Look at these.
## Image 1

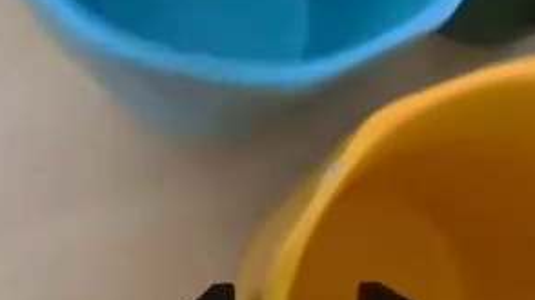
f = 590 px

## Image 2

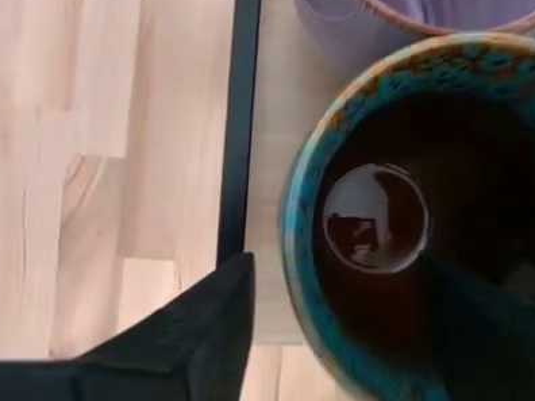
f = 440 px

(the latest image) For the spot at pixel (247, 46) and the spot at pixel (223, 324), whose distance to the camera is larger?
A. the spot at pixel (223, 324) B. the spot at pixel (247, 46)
B. the spot at pixel (247, 46)
